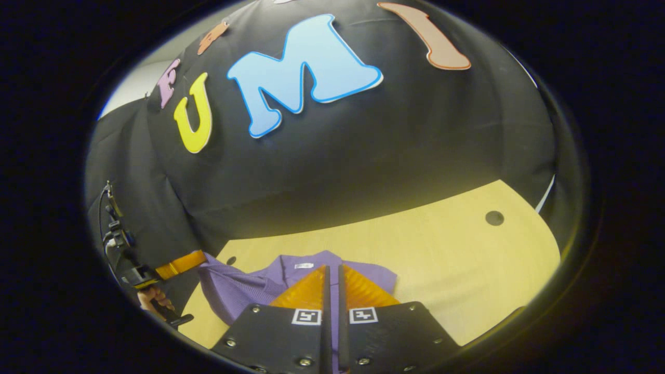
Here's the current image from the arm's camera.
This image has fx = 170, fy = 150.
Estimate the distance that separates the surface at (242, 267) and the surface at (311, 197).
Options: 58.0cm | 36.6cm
36.6cm
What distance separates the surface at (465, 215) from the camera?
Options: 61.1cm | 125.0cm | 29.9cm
29.9cm
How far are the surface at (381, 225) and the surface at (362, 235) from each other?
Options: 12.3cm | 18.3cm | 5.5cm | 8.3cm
5.5cm
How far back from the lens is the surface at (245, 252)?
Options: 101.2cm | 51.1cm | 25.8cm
51.1cm
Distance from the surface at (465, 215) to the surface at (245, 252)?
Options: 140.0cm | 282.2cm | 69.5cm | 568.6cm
69.5cm
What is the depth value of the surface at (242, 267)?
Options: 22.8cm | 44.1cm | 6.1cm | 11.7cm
44.1cm
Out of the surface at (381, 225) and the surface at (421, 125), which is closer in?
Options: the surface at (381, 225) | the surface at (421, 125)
the surface at (421, 125)
